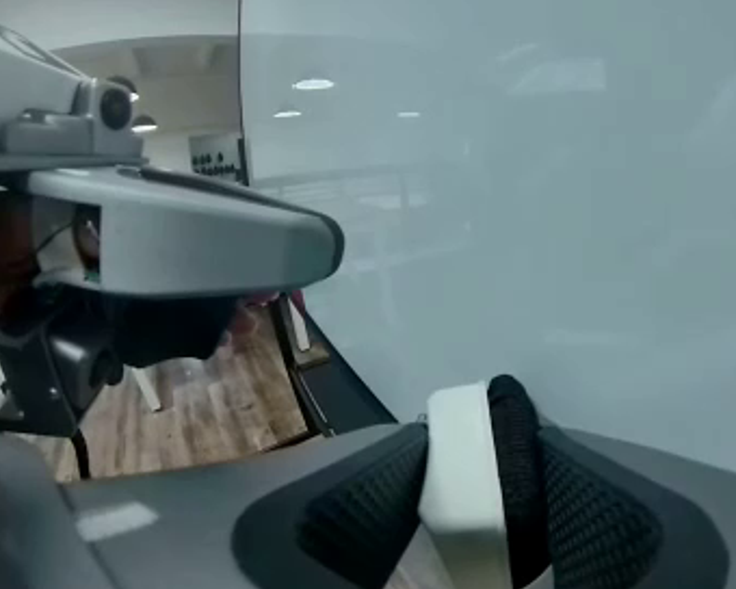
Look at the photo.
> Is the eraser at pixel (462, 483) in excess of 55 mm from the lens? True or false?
true
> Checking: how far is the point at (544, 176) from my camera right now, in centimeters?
The depth is 8.7 cm.
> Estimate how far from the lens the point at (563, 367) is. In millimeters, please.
Approximately 99 mm.
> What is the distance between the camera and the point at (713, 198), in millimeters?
I'd estimate 43 mm.
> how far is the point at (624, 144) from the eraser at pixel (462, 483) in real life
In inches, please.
Looks like 4.5 in.
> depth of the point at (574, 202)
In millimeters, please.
It's roughly 79 mm from the lens.
